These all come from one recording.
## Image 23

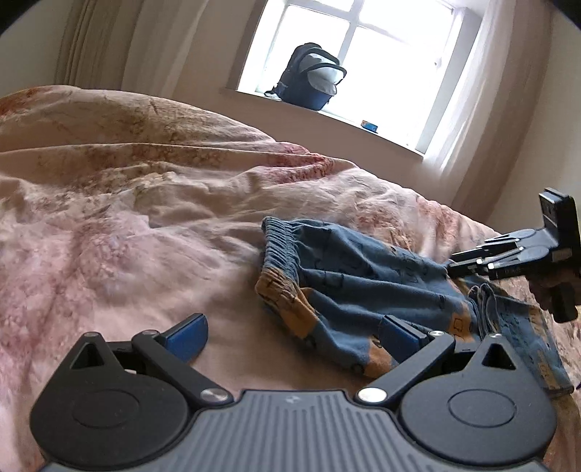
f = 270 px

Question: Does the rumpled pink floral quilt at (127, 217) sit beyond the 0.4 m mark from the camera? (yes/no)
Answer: no

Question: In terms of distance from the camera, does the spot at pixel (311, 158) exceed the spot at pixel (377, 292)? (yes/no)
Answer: yes

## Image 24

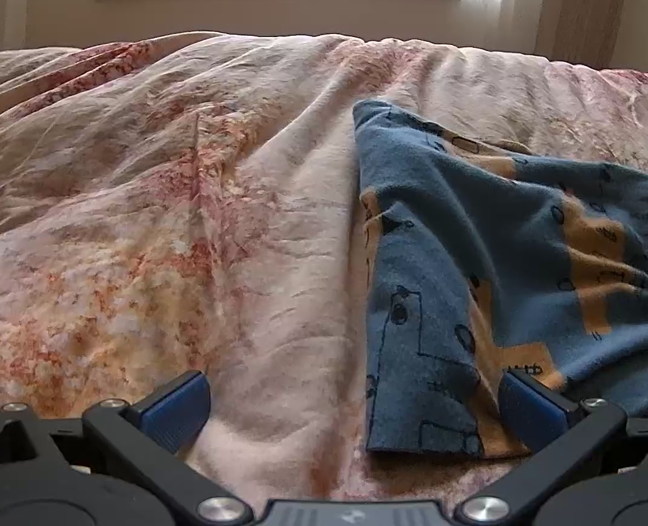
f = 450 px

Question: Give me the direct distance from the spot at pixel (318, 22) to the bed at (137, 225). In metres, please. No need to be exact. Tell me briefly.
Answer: Roughly 1.48 m.

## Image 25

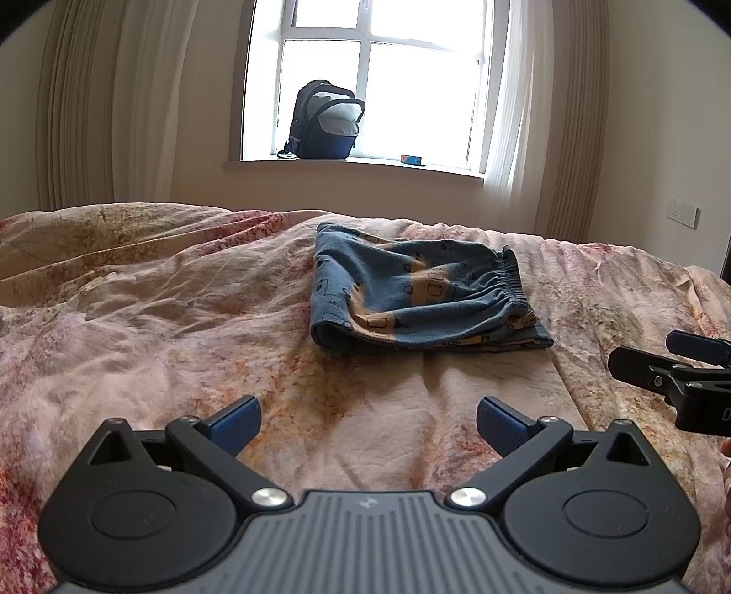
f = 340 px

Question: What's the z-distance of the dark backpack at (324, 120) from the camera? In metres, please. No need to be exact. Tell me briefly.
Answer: The camera is 1.48 m from the dark backpack at (324, 120).

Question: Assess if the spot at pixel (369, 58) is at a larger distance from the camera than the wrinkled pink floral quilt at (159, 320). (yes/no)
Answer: yes

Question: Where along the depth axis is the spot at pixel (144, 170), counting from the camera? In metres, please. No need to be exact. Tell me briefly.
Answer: Its depth is about 1.29 m.

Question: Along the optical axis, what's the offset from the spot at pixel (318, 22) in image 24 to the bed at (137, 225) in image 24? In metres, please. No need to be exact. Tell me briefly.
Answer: Roughly -1.23 m.

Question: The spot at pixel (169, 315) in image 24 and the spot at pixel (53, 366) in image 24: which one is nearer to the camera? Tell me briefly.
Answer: The spot at pixel (53, 366) in image 24 is nearer.

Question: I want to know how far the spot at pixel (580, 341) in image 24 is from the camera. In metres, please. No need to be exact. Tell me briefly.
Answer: Roughly 0.16 m from the viewpoint.

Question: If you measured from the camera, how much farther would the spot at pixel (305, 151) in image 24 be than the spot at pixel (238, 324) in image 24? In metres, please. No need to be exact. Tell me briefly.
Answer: By about 0.10 m.

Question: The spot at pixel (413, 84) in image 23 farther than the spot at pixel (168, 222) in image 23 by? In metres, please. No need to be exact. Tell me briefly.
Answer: The gap is 1.65 m.

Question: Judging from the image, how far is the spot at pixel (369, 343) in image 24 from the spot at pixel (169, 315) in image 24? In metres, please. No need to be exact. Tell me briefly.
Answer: I'd say 0.08 m.

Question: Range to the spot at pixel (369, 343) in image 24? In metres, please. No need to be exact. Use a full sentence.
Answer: The spot at pixel (369, 343) in image 24 sits about 0.15 m away.

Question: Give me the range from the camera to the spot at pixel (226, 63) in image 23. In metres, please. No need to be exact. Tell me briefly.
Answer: It's about 1.25 m away.

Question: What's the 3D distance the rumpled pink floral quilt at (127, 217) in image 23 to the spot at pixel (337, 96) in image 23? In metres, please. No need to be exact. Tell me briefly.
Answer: Around 2.22 m.

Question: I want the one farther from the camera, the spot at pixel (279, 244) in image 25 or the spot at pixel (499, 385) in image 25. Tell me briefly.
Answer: The spot at pixel (279, 244) in image 25 sits farther back.

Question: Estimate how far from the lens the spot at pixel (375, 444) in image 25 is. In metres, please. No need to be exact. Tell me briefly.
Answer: 0.19 m from the camera.

